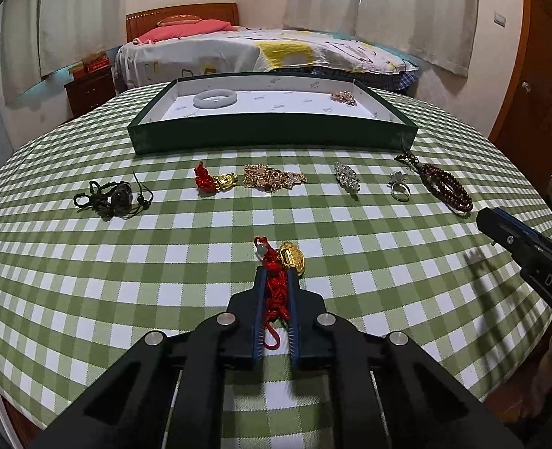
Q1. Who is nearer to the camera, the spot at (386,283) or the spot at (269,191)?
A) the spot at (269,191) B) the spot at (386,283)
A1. B) the spot at (386,283)

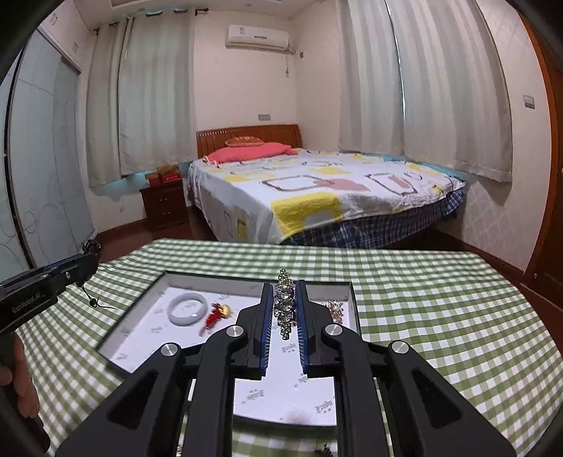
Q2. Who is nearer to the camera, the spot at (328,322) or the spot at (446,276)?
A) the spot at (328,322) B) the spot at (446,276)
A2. A) the spot at (328,322)

